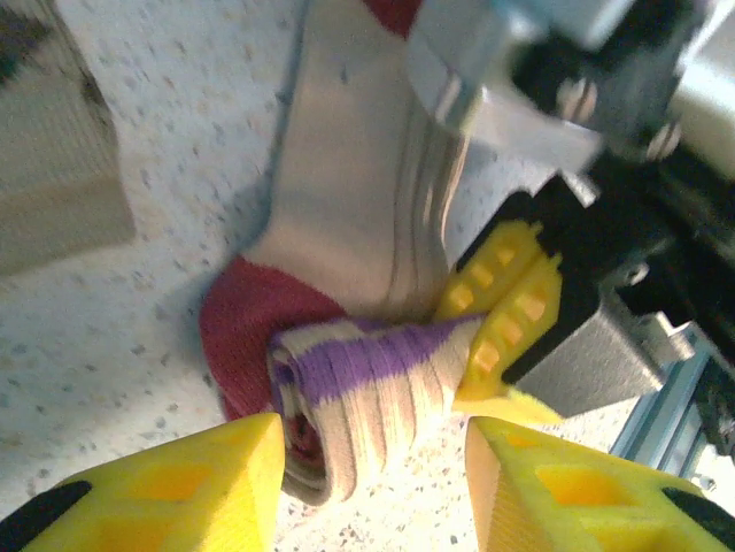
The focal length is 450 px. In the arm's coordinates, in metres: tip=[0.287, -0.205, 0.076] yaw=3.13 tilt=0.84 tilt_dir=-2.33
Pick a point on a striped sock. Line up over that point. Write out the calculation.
Striped sock: pixel (356, 173)
Spot straight below the gripper: (313, 418)
Offset right in the image ≈ 0.037 m
Offset up in the image ≈ 0.080 m
Image right, in the arm's axes = (cos(yaw), sin(yaw)) = (cos(3.13), sin(3.13)) = (-1.000, 0.012)
Image up, in the arm's axes = (-sin(yaw), cos(yaw)) = (-0.012, -1.000)
Move = offset right · image right + offset up · image up = 0.037 · (-1.000, 0.012) + 0.080 · (-0.012, -1.000) = (-0.038, -0.080) m
Goal = tip + move = (0.287, -0.205) + (-0.038, -0.080) = (0.249, -0.285) m
Distance to move = √((-0.038)² + (-0.080)²) = 0.089 m
Lined up to begin with (within 0.02 m)? 0.089 ≥ 0.02, so no
